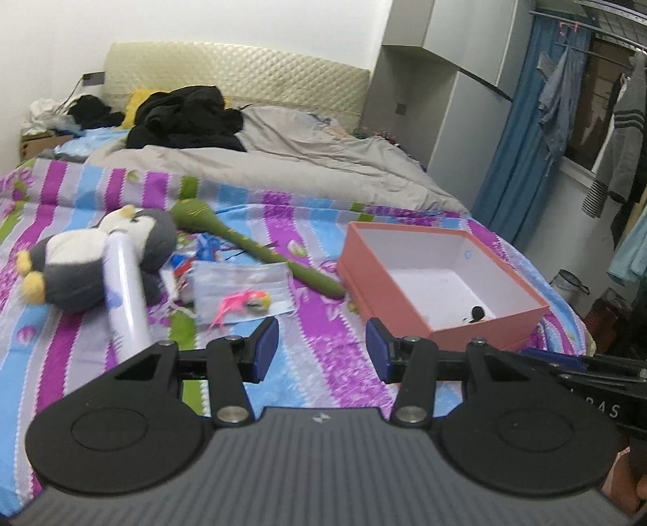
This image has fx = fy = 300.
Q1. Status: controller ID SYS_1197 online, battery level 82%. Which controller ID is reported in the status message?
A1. SYS_1197

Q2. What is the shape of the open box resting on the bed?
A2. The open box is rectangular.

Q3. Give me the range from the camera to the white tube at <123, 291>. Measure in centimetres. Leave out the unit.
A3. 35.3

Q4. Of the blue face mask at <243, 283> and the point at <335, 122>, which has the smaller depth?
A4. blue face mask at <243, 283>

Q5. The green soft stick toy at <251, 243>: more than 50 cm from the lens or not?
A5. yes

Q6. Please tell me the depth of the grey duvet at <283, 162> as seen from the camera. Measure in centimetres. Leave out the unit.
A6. 88.4

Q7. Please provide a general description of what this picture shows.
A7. The picture shows a robotic gripper in front of a bed with a colourful striped cover, on which lie a plush toy, an open box, a long green object and several small items, with clothes hanging at the right.

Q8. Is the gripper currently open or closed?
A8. The gripper is open.

